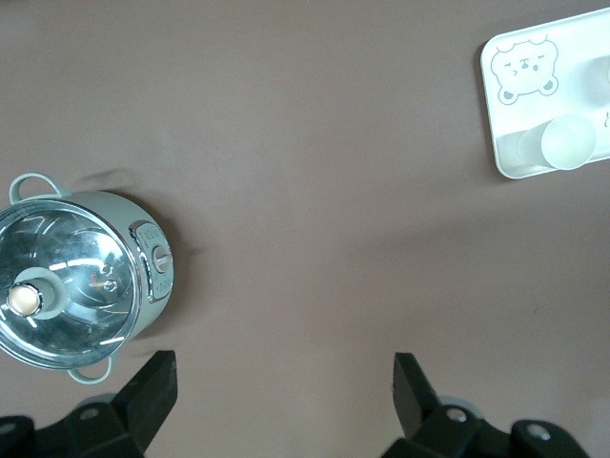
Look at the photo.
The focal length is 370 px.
Estimate how far from the lens the surface at (x=391, y=31) is. (in cm) Number only.
Answer:
56.7
How far off is the surface at (x=294, y=444) from whoever took this picture? (in cm) Number only.
Answer:
68.1
How far is the surface at (x=246, y=32) from where the picture was taken? (in cm) Number only.
Answer:
57.1
How far back from the lens is the surface at (x=26, y=439)? (in cm) Number only.
Answer:
10.1
Using depth, how far is the surface at (x=294, y=444) from the surface at (x=391, y=31)? (in cm) Number only.
Answer:
72.8
Checking: how far is the surface at (x=185, y=56) from my camera right now? (in cm) Number only.
Answer:
57.9
The surface at (x=387, y=77) is how far from the camera? (in cm) Number only.
Answer:
57.7
Estimate the distance between the camera and the surface at (x=319, y=63). (in cm) Number only.
Answer:
57.6
